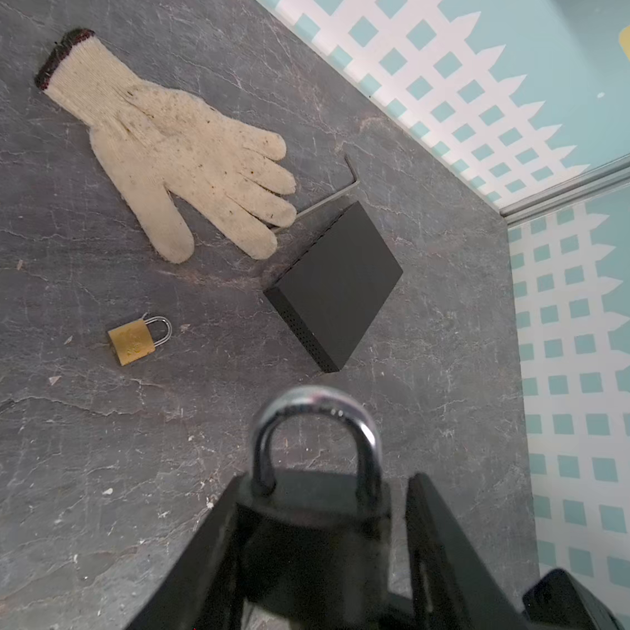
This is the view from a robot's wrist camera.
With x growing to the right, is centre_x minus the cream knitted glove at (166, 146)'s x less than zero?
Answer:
No
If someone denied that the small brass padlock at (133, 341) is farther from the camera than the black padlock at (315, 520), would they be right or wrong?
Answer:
Wrong
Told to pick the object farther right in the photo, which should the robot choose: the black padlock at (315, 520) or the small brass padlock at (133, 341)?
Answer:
The black padlock
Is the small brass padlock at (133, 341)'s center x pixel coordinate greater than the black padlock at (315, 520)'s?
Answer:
No
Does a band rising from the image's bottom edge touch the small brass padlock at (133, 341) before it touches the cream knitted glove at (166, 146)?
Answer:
Yes
